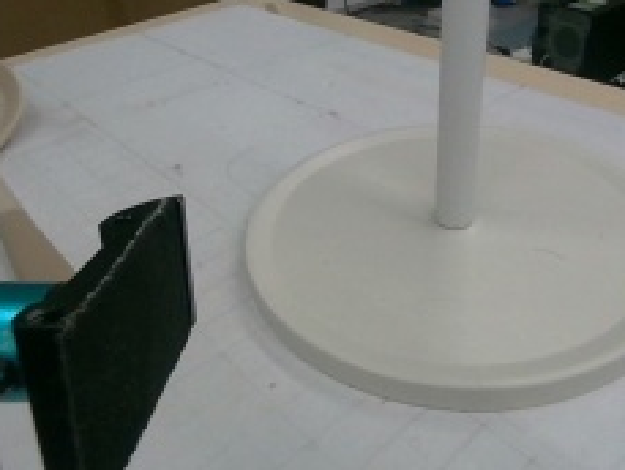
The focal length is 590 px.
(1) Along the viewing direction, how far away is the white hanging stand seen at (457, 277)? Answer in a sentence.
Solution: The distance from the camera to the white hanging stand seen at (457, 277) is 25.1 centimeters.
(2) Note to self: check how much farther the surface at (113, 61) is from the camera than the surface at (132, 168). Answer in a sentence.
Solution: Along the optical axis, the surface at (113, 61) is offset behind the surface at (132, 168) by 17.6 centimeters.
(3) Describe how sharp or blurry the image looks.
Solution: The image is somewhat soft and low in resolution, with little fine detail.
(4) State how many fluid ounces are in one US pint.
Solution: One US pint is 16 US fluid ounces.
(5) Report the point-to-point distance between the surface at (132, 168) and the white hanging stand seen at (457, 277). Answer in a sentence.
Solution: The real-world distance between the surface at (132, 168) and the white hanging stand seen at (457, 277) is approximately 23.3 centimeters.
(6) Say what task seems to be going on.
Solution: The gripper seems to be near a white pole on a base, but the exact task isn't clear from this photo.
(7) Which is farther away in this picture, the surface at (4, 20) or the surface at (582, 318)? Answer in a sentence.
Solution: Of the surface at (4, 20) and the surface at (582, 318), the more distant from the viewpoint is the surface at (4, 20).
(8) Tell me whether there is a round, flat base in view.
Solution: Yes, a round, flat base rests on the table.
